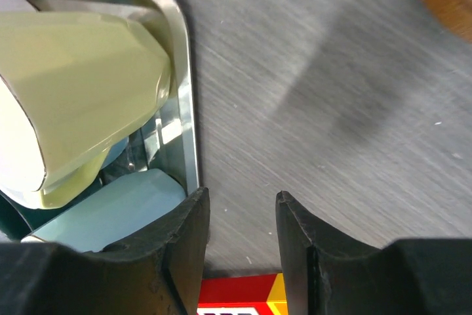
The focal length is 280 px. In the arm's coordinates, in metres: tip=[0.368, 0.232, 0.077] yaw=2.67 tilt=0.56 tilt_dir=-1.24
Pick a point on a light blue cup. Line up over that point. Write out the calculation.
Light blue cup: pixel (141, 196)
Spot straight below the gripper: (281, 146)
Error right in the picture ≈ -0.115 m
Error up in the picture ≈ -0.059 m
Picture right, in the arm's axes = (cos(yaw), sin(yaw)) = (cos(2.67), sin(2.67)) = (-0.891, 0.454)
Picture up, in the arm's axes = (-sin(yaw), cos(yaw)) = (-0.454, -0.891)
Move = error right × picture right + error up × picture up = -0.115 × (-0.891, 0.454) + (-0.059) × (-0.454, -0.891) = (0.129, 0.000) m
Target = tip + move = (0.368, 0.232) + (0.129, 0.000) = (0.497, 0.232) m
Distance to move = √(0.129² + 0.000²) = 0.129 m
Lined up to begin with (within 0.02 m)? 0.129 ≥ 0.02, so no
